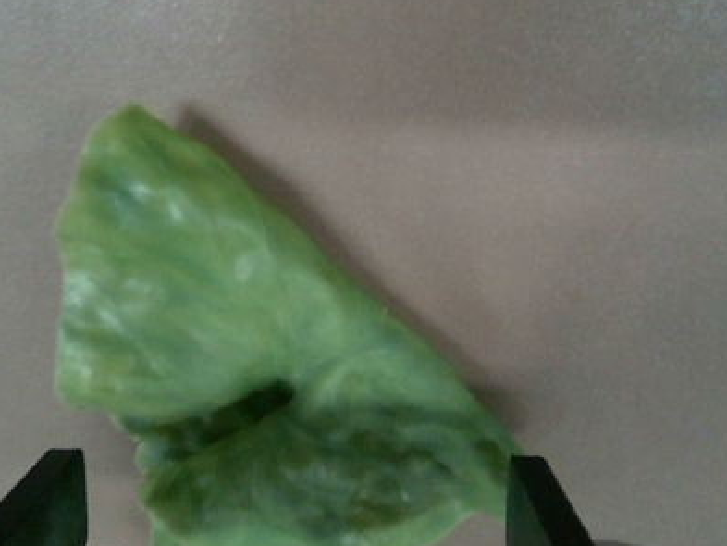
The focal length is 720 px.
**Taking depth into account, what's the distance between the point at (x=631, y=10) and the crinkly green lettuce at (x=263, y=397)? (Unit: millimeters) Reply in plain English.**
The straight-line distance between the point at (x=631, y=10) and the crinkly green lettuce at (x=263, y=397) is 103 mm.

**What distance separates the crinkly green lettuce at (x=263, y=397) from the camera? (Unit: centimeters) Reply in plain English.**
From the viewpoint of this photo, the crinkly green lettuce at (x=263, y=397) is 14.9 cm away.

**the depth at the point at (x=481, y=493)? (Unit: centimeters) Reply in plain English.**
The point at (x=481, y=493) appears at a camera distance of 15.4 cm.

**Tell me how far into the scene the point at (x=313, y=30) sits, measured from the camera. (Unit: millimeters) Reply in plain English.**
From the viewpoint of this photo, the point at (x=313, y=30) is 133 mm away.

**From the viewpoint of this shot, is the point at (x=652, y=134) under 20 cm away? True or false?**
true

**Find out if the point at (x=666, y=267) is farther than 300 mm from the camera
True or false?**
false

